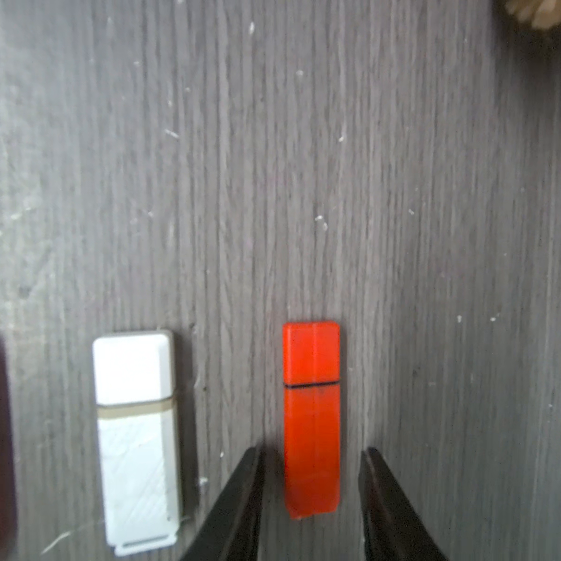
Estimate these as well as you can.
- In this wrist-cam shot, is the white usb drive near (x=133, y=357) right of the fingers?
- no
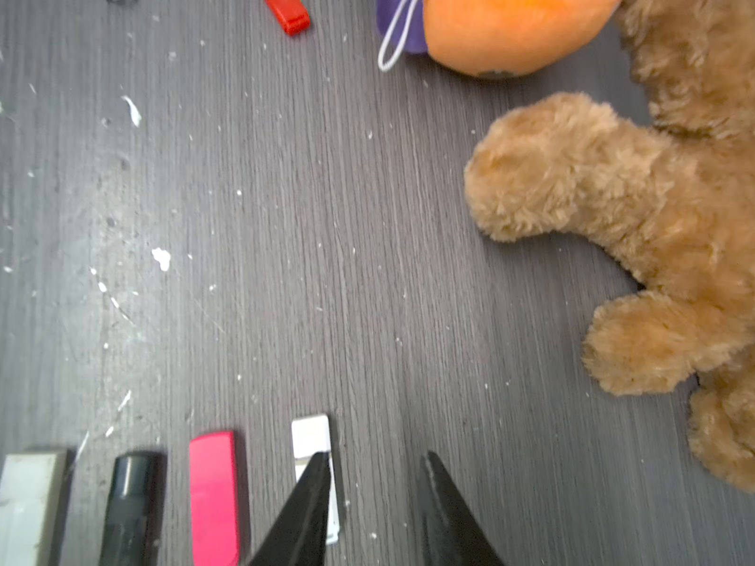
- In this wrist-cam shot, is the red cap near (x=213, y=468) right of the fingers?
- no
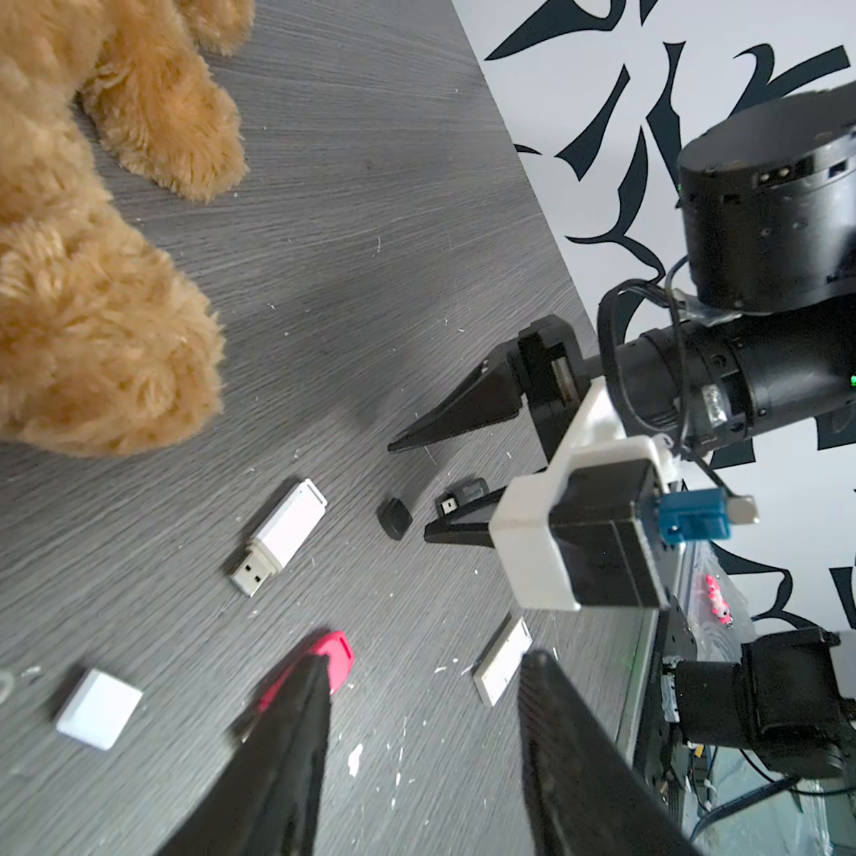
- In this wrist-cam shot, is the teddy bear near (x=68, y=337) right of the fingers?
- no
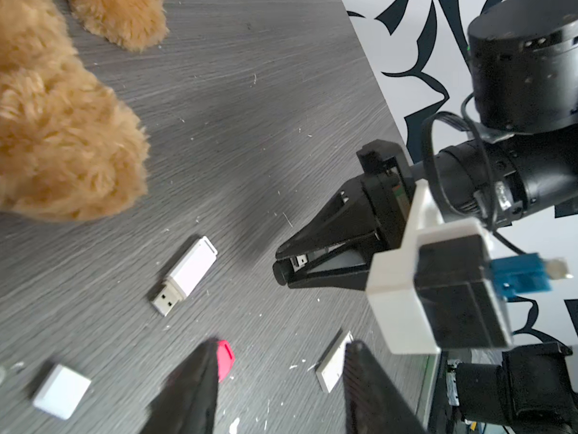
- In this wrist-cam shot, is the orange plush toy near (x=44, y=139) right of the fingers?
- no
